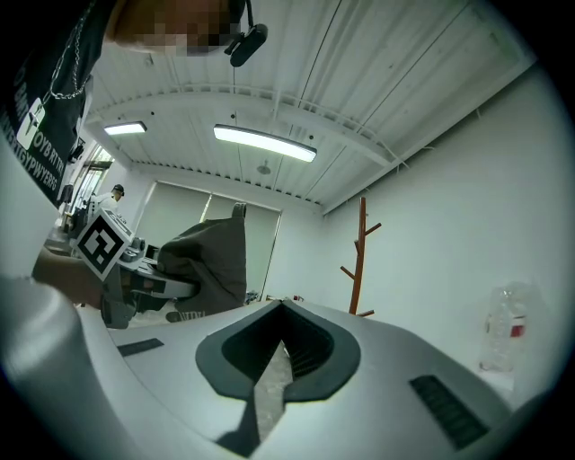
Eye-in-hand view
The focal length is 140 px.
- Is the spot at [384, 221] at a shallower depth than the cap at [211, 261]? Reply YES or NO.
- NO
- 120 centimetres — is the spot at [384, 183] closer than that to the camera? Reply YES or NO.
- NO
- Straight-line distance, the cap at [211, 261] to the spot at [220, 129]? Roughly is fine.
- Approximately 166 centimetres
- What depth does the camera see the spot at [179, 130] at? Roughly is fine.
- Approximately 155 centimetres
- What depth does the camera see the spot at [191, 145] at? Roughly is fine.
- Approximately 189 centimetres
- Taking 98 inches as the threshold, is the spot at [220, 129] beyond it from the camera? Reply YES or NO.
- NO
